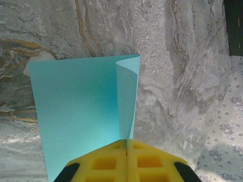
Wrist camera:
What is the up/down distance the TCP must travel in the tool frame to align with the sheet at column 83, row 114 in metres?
up: 0.004 m
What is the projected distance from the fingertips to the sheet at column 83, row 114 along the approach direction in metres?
0.030 m
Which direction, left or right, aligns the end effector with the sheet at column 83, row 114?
left
